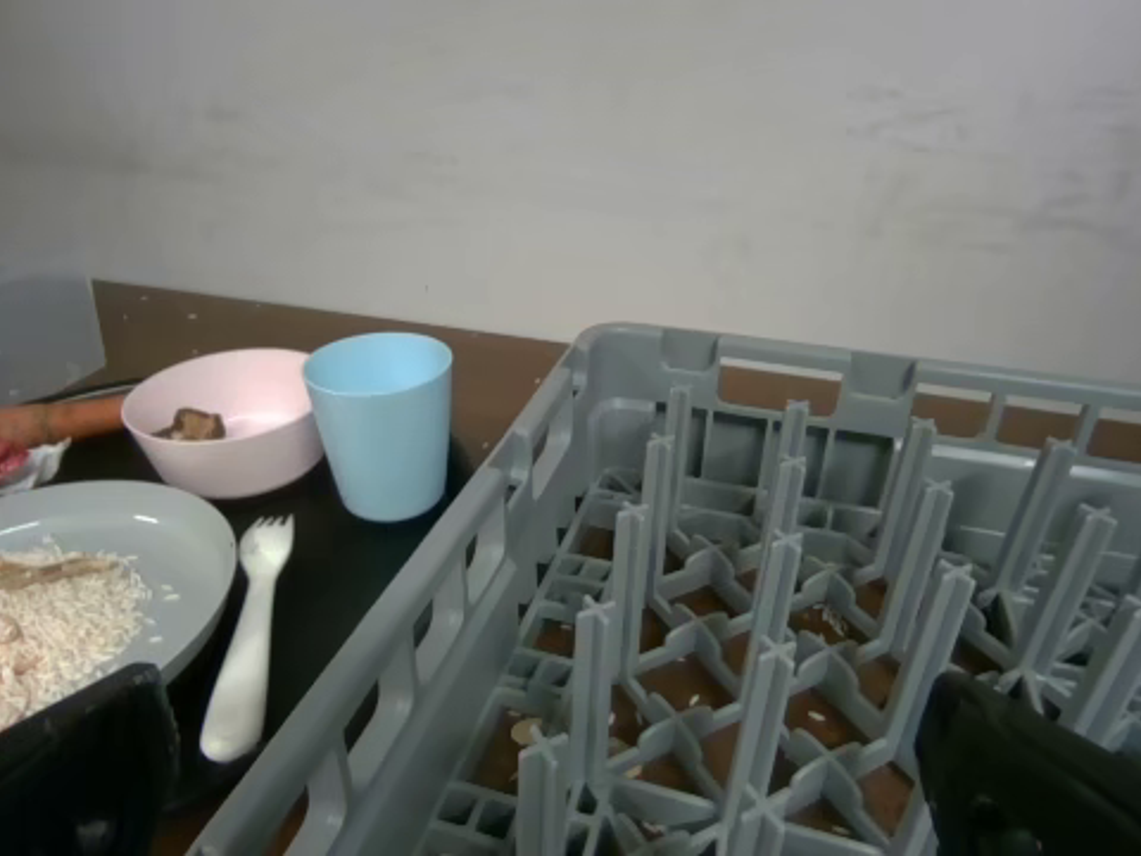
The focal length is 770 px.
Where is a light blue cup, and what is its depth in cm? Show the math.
Pixel: (381, 372)
Opposite edges: (377, 334), (377, 519)
Apparent size = 519 - 334 = 185 px
Physical size ≈ 10.3 cm
Depth = focal length * physical size / apparent size = 770 * 10.3 / 185 = 42.9 cm
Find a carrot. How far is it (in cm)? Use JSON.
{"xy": [32, 424], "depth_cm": 47.3}
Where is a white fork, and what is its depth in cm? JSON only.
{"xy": [238, 702], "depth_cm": 30.3}
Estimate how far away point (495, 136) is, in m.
0.61
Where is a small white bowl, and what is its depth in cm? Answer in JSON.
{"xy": [243, 384], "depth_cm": 49.6}
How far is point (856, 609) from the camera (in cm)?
34.5
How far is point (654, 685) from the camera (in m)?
0.32
